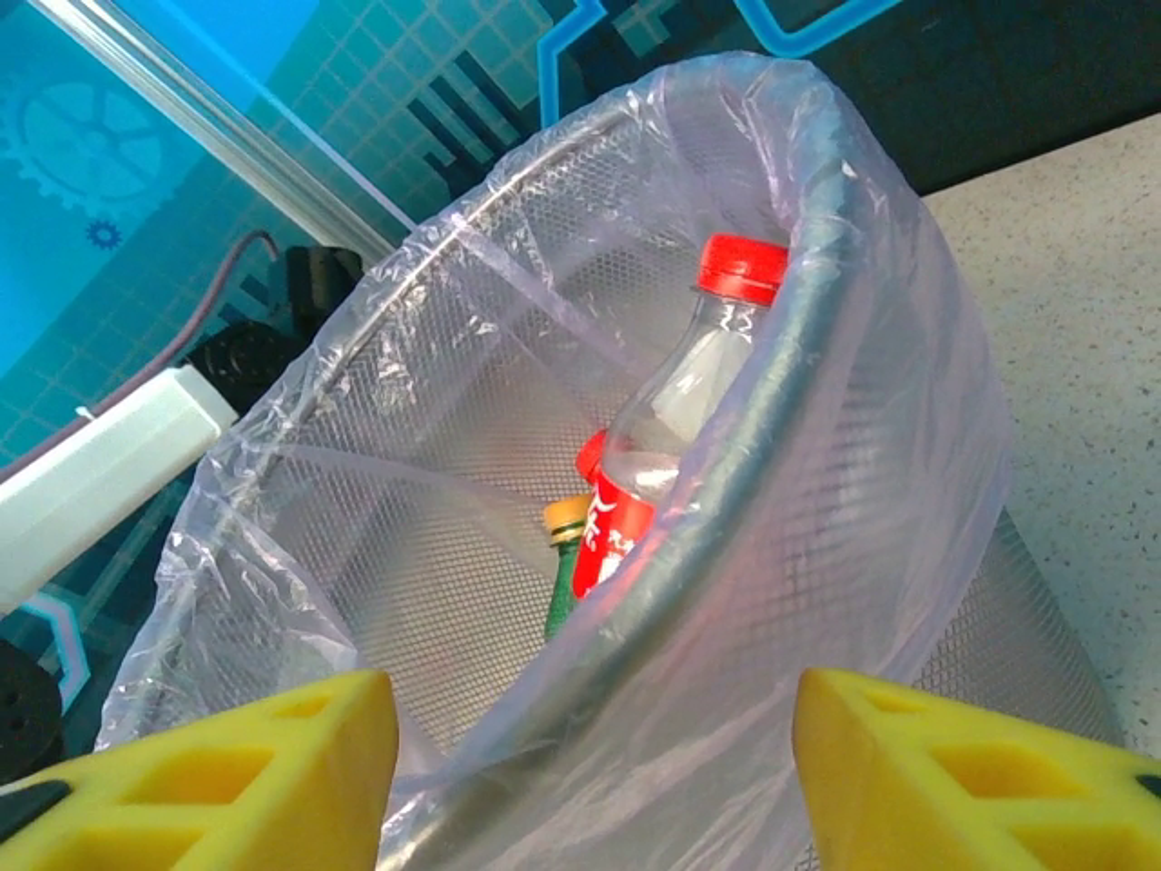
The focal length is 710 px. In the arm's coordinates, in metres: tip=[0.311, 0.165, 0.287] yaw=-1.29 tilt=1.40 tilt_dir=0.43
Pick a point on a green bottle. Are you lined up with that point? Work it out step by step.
Green bottle: at (566, 516)
Where the gripper would land if lowered vertically: (600, 710)
Offset right in the image ≈ -0.114 m
Offset up in the image ≈ 0.194 m
Image right, in the arm's axes = (cos(yaw), sin(yaw)) = (cos(-1.29), sin(-1.29)) = (0.277, -0.961)
Image up, in the arm's axes = (-sin(yaw), cos(yaw)) = (0.961, 0.277)
Move = offset right × image right + offset up × image up = -0.114 × (0.277, -0.961) + 0.194 × (0.961, 0.277) = (0.155, 0.163) m
Target = tip + move = (0.311, 0.165) + (0.155, 0.163) = (0.466, 0.328) m
Length of the move = √(0.155² + 0.163²) = 0.225 m
Lined up (within 0.02 m)? 0.225 ≥ 0.02, so no
